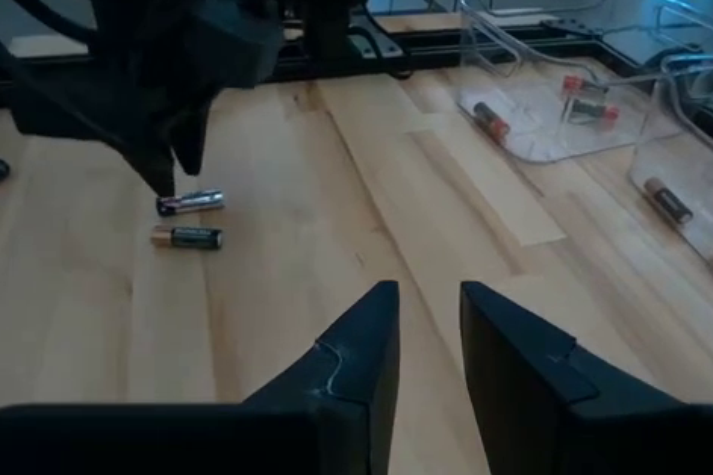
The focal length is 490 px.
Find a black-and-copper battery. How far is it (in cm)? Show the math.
Position in the image: (202, 200)
Edges: (156, 207), (223, 197)
Size in pixels = √((223 - 156)² + (207 - 197)²) = 68 px
Physical size ≈ 5.0 cm
Depth = focal length × physical size / size in pixels = 490 × 5.0 / 68 = 36.0 cm
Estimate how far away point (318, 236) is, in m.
0.372
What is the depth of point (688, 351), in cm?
31.4
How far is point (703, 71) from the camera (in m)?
0.457
